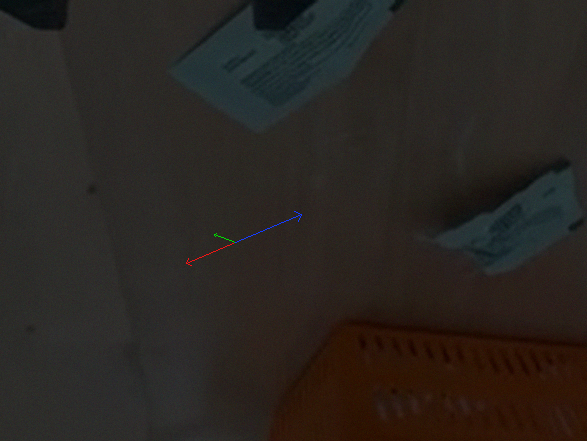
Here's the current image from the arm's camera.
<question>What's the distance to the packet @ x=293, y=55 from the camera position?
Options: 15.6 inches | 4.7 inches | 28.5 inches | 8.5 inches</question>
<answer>8.5 inches</answer>
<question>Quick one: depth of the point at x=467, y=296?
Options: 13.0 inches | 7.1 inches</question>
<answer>13.0 inches</answer>
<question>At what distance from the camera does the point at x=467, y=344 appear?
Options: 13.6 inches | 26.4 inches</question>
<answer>13.6 inches</answer>
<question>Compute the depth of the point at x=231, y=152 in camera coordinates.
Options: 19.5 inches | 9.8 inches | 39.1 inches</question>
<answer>9.8 inches</answer>
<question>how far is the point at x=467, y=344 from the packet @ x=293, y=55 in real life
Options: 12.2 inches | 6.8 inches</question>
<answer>6.8 inches</answer>
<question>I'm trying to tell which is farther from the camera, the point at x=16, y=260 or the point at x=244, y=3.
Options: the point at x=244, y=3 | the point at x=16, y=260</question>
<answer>the point at x=16, y=260</answer>
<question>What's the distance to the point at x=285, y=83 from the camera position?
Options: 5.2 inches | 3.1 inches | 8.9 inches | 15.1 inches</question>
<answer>8.9 inches</answer>
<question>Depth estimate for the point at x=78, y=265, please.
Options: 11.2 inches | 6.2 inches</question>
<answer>11.2 inches</answer>
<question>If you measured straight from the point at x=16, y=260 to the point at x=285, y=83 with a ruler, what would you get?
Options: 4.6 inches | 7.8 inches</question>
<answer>4.6 inches</answer>
